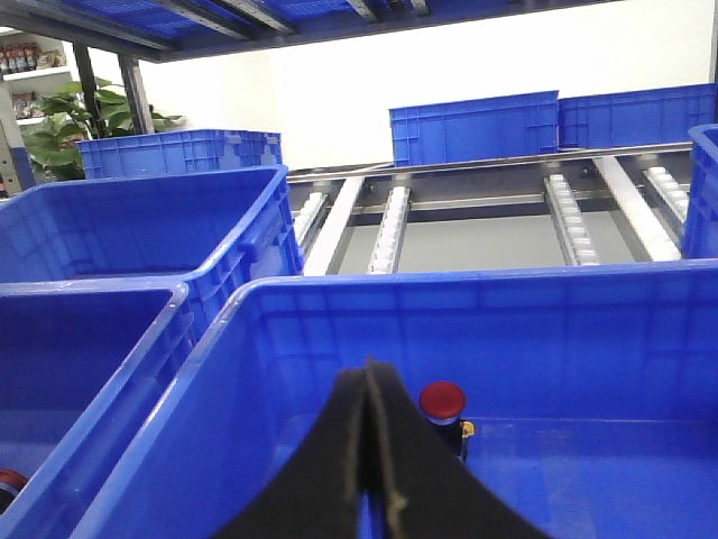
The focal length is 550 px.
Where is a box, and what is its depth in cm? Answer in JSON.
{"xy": [173, 152], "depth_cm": 166.3}
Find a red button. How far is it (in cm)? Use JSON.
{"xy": [442, 399], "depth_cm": 46.5}
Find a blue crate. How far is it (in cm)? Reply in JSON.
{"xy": [509, 126], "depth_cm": 146.3}
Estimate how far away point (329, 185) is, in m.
1.175
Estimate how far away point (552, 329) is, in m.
0.471
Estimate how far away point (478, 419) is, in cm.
53.1
